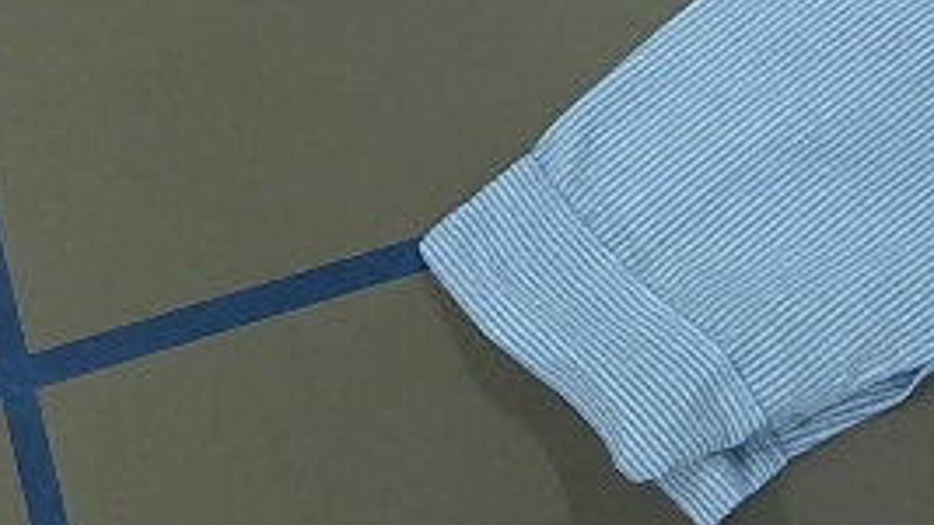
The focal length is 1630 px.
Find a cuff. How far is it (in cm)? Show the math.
Position in the image: (533, 274)
Edge pixels: (465, 203), (750, 488)
Apparent span = √((750 - 465)² + (488 - 203)²) = 403 px
True span ≈ 11.3 cm
Distance = focal length · true span / apparent span = 1630 · 11.3 / 403 = 45.7 cm
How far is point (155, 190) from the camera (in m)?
0.478
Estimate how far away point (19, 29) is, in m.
0.488
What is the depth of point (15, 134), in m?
0.481
